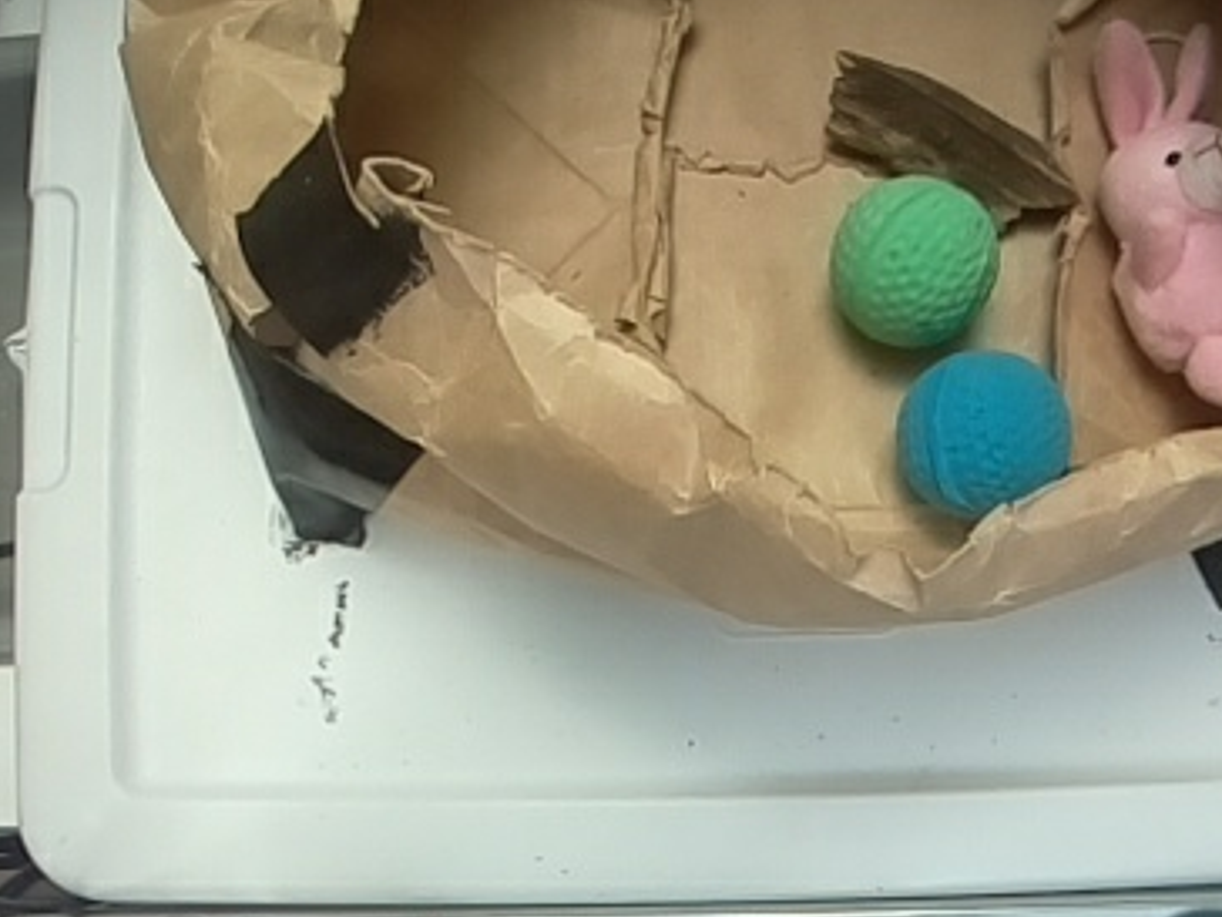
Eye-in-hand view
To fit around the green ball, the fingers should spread 3.9 cm.
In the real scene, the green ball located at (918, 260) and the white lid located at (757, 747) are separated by 12.4 cm, point to point.
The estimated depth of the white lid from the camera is 28.3 cm.
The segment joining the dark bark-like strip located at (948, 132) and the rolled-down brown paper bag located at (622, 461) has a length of 16.5 cm.
